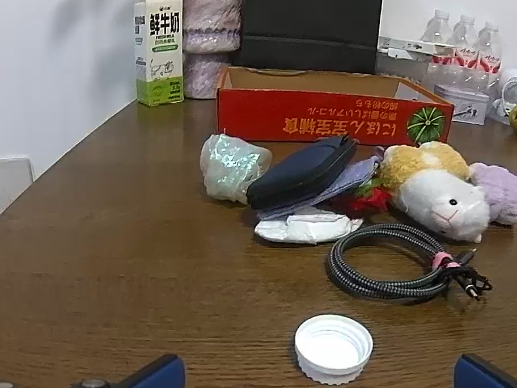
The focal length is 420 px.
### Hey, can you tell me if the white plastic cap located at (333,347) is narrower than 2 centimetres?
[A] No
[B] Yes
A

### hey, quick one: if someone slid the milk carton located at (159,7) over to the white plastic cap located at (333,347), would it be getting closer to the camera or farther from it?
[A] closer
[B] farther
A

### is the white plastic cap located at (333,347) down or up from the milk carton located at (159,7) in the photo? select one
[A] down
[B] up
A

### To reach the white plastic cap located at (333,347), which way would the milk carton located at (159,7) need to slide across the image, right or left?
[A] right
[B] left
A

